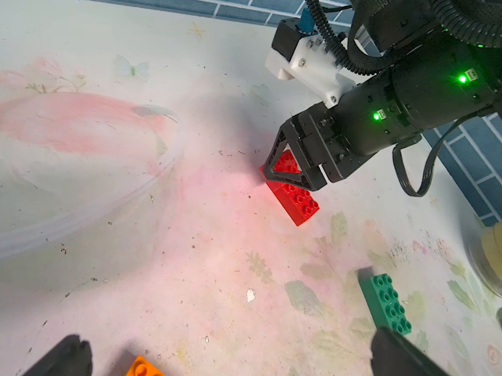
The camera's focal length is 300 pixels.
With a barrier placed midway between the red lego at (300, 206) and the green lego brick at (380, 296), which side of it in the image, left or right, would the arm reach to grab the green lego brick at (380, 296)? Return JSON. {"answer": "right"}
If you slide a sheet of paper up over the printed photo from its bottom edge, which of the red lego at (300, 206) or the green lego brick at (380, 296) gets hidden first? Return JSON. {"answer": "the green lego brick"}
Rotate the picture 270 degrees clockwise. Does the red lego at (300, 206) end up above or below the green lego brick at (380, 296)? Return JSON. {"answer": "below"}
